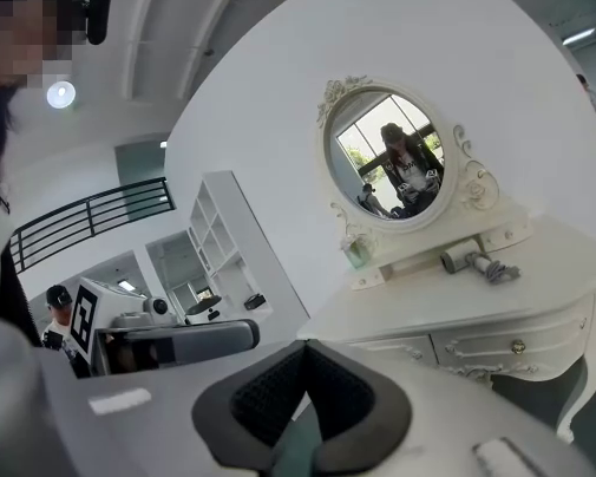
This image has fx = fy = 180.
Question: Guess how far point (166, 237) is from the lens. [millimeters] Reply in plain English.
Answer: Point (166, 237) sits 2784mm from the camera.

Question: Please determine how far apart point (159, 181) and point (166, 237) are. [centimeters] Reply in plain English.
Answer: In the real scene, point (159, 181) and point (166, 237) are separated by 120.0cm, point to point.

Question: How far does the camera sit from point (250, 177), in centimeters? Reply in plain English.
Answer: Point (250, 177) lies at roughly 124.7cm from the camera.

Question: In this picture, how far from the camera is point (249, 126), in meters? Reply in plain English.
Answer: Point (249, 126) sits 1.080m from the camera.

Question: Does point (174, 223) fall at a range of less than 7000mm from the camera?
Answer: yep

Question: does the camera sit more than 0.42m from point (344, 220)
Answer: yep

